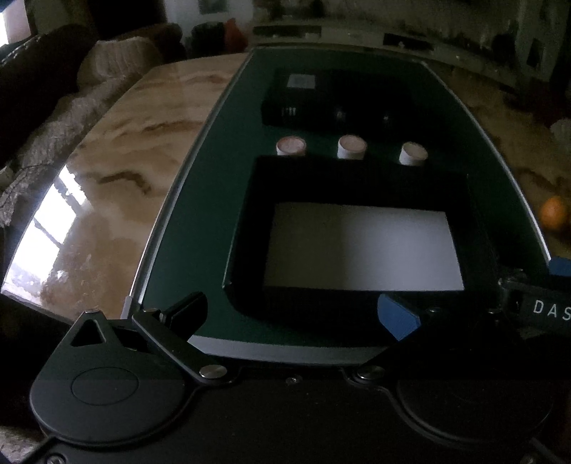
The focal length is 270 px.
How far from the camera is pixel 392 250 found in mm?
277

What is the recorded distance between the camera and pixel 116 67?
36.84 inches

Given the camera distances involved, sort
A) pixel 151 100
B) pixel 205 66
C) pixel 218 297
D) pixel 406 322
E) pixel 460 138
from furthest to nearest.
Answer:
pixel 205 66 > pixel 151 100 > pixel 460 138 > pixel 218 297 > pixel 406 322

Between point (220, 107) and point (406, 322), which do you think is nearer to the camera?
point (406, 322)

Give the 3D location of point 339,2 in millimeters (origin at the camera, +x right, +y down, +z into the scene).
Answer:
(368, -1734, 1456)

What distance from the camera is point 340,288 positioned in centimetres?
25.4

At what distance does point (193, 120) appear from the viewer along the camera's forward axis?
46.5cm

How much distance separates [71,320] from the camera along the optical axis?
0.758ft

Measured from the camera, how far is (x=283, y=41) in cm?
160.8

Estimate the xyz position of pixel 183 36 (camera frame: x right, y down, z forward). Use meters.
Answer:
(-0.880, -1.568, 1.617)

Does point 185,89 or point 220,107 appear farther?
point 185,89

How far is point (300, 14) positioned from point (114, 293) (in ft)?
6.71

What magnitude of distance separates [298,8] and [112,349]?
2124mm

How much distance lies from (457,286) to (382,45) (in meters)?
1.96

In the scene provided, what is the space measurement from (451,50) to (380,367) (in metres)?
2.29

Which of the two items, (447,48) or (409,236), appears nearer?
(409,236)

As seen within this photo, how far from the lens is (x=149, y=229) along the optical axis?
12.25 inches

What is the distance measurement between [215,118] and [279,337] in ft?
1.27

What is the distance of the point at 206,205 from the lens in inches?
12.65

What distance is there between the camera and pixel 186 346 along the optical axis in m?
0.07

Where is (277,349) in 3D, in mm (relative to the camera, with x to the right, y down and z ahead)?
(-13, 106, 220)

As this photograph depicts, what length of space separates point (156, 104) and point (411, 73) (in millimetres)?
670

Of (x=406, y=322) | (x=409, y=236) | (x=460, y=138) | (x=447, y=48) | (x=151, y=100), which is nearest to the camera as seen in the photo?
(x=406, y=322)
